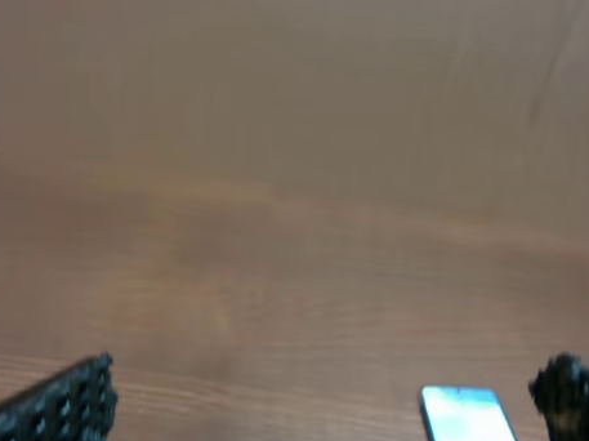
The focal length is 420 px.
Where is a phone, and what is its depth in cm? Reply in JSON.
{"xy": [468, 423], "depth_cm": 36.9}
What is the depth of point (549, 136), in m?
0.623
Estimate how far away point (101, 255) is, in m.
0.491
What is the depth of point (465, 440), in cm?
35.7
